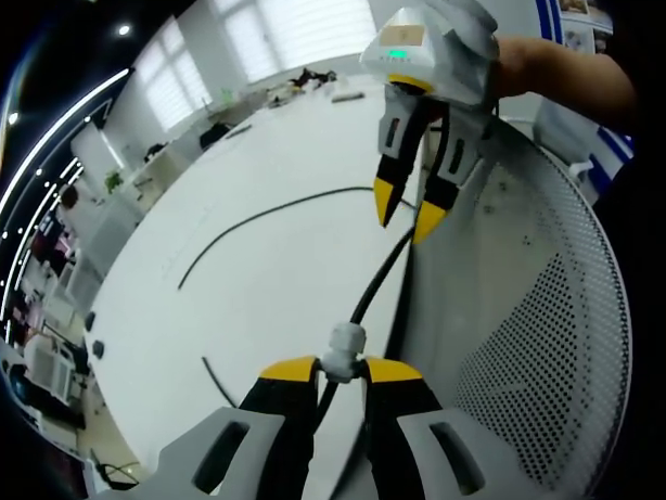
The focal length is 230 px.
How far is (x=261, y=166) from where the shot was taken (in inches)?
27.42

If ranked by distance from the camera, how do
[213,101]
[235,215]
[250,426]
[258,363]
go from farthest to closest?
[213,101] > [235,215] > [258,363] > [250,426]

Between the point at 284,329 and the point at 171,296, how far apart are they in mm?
330

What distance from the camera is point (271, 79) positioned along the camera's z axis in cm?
195.2

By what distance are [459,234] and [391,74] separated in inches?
12.53

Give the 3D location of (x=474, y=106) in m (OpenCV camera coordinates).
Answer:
(0.089, -0.092, 0.104)

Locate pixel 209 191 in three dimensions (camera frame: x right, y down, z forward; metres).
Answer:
(-0.438, -0.209, 0.716)

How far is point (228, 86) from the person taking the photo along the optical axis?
2106mm

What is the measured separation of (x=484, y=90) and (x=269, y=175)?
63.3 centimetres

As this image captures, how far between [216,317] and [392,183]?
36.9 centimetres

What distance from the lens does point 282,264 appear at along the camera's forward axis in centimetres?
40.4

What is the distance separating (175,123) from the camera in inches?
105.90

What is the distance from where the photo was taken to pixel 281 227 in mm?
469

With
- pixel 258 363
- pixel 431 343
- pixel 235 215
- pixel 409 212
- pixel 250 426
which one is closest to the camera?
pixel 250 426

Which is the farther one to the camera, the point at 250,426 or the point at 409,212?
the point at 409,212

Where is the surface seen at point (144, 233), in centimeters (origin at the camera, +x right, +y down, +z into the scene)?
(-79.7, -7.4, 73.1)

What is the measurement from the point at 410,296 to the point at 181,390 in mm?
424

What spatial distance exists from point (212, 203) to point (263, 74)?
226.1 centimetres

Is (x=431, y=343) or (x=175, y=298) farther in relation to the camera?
(x=175, y=298)

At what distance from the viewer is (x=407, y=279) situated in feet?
1.063

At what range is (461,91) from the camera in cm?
7.9

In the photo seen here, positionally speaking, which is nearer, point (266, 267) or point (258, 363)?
point (258, 363)

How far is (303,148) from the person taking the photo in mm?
698
